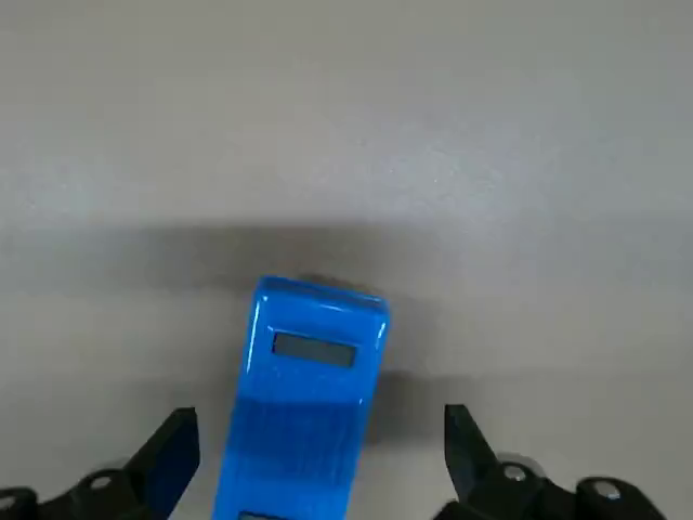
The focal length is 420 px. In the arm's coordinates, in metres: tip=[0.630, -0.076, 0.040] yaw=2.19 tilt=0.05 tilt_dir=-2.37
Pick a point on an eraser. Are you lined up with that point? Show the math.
Eraser: pixel (305, 395)
Going straight down, the gripper lands at: (324, 408)
Error right in the picture ≈ -0.007 m
Error up in the picture ≈ 0.005 m
Picture right, in the arm's axes = (cos(yaw), sin(yaw)) = (cos(2.19), sin(2.19)) = (-0.580, 0.814)
Picture up, in the arm's axes = (-sin(yaw), cos(yaw)) = (-0.814, -0.580)
Move = error right × picture right + error up × picture up = -0.007 × (-0.580, 0.814) + 0.005 × (-0.814, -0.580) = (0.000, -0.009) m
Target = tip + move = (0.630, -0.076) + (0.000, -0.009) = (0.630, -0.085) m
Distance to move = √(0.000² + (-0.009)²) = 0.009 m
Lined up (within 0.02 m)? 0.009 < 0.02, so yes
